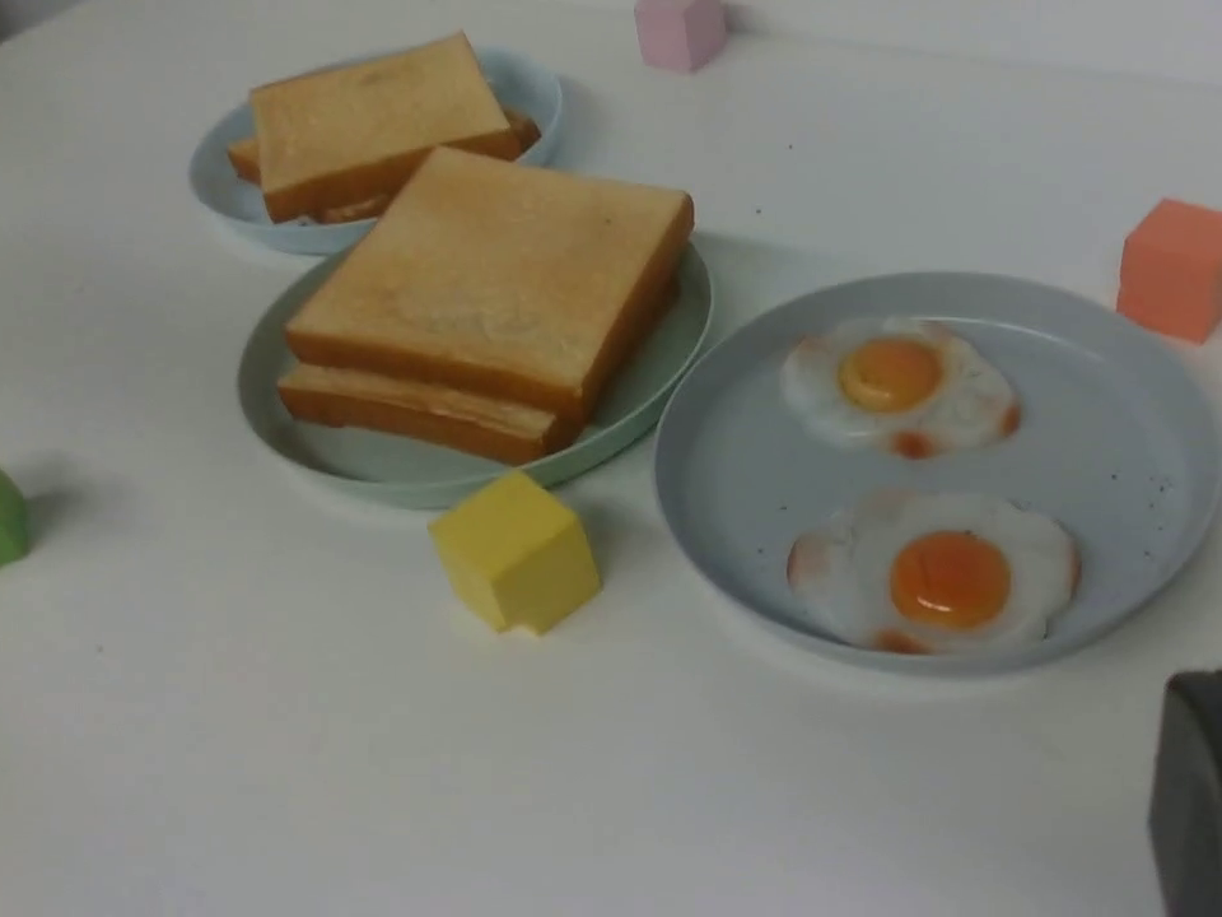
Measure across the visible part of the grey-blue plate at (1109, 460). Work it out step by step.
True size ≈ 18.4 cm
Edge pixels: (656, 456), (1219, 490)
Size in the image = √((1219 − 656)² + (490 − 456)²) = 564 px
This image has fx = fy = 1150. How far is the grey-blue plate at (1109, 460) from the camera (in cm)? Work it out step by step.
Distance = focal length × true size ÷ size in the image = 1150 × 18.4 ÷ 564 = 37.5 cm
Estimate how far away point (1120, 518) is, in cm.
37.5
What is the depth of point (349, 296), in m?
0.44
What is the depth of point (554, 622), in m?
0.37
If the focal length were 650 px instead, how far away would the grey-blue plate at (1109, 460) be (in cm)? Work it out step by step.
Distance = focal length × true size ÷ size in the image = 650 × 18.4 ÷ 564 = 21.2 cm
